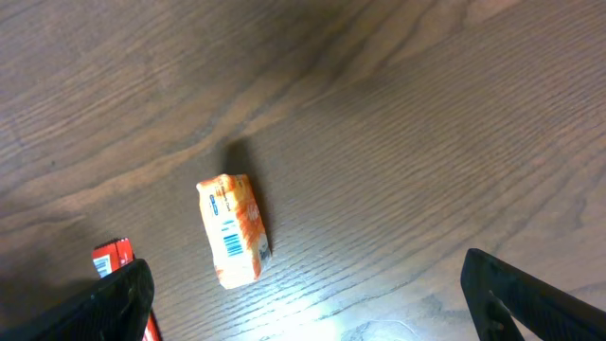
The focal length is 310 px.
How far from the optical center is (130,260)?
0.27 metres

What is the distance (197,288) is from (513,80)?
1.018ft

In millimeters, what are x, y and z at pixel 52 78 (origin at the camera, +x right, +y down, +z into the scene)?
(-225, -83, 276)

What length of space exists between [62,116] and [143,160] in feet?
0.29

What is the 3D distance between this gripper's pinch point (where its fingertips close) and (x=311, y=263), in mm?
164

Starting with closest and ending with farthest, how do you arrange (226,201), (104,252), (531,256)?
(226,201), (531,256), (104,252)

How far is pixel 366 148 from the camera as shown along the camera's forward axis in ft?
0.82

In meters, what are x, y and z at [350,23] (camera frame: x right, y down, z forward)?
(0.042, -0.122, 0.255)

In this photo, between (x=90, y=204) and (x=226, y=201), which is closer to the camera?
(x=226, y=201)

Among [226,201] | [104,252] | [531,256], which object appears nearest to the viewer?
[226,201]

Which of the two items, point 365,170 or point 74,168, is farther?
point 74,168

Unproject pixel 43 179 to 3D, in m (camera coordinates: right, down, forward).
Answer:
(-0.232, 0.009, 0.274)

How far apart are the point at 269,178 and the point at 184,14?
162mm

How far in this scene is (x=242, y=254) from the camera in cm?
20.5

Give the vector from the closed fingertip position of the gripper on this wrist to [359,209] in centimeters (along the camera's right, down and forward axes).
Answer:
(4.8, -0.2, 15.6)

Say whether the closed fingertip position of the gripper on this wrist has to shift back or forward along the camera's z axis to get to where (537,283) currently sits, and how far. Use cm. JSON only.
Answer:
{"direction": "back", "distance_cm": 2.5}

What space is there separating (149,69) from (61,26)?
0.309ft

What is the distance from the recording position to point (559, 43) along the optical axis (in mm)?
241

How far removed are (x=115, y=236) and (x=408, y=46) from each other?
0.30m

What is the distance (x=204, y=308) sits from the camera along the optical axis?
0.852ft

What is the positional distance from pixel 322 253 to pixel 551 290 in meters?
0.19

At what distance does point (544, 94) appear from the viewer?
241 mm

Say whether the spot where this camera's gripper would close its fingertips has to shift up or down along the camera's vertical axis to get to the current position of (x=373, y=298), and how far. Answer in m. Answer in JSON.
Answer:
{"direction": "down", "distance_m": 0.070}

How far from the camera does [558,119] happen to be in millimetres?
239

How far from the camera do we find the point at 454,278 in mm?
243

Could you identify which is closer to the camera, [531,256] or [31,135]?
[531,256]

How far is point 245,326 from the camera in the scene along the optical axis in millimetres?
256
